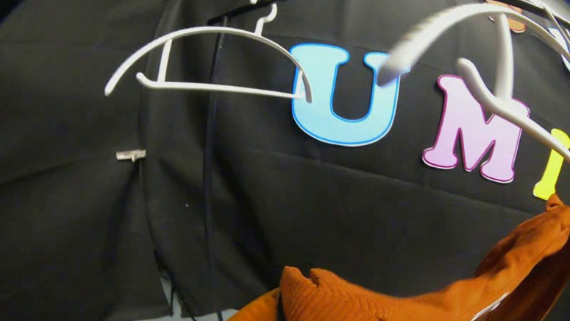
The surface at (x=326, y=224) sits 0.666 m from the camera.
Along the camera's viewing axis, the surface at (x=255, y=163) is 0.687 m out.
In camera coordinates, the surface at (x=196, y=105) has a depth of 0.700 m.
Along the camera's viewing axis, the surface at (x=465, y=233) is 0.542 m out.
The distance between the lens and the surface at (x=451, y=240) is 0.559 m.
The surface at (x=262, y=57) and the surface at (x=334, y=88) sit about 0.231 m from each other.
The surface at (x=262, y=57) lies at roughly 0.616 m from the camera.
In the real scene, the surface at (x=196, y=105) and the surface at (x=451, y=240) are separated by 0.941 m, point to point.
